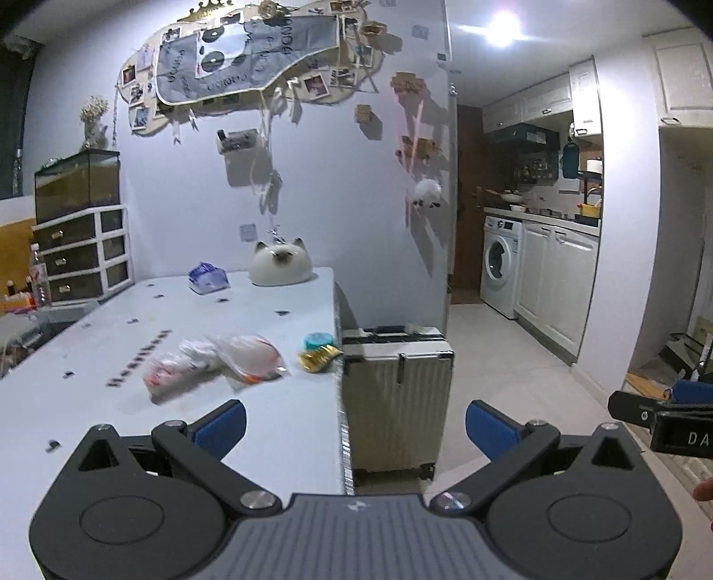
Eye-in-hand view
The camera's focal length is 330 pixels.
Need depth of the spot at pixel <502, 117> from the camera. Reply in plain English. 234.9 centimetres from the camera.
Along the viewing direction, how far away is the spot at pixel <427, 266>? Reply in plain English. Looks like 109.9 centimetres.
Let me know the depth of the spot at pixel <166, 153>. Reply in plain English. Close to 87.9 centimetres.
Does the spot at pixel <568, 548> appear closer to the camera than the spot at pixel <557, 403> in this picture? Yes.
the spot at pixel <482, 312> further than 500 centimetres from cam No.
How far apart, point to point, are the spot at pixel <557, 403> and the spot at pixel <166, 153>? Reply in plain English. 210.7 centimetres
What depth does the camera see the spot at pixel <149, 428> at? Reply in plain English. About 32.8 centimetres.
The spot at pixel <482, 312> is how far from the spot at pixel <502, 117>? Reply in plain English. Just about 183.9 centimetres.
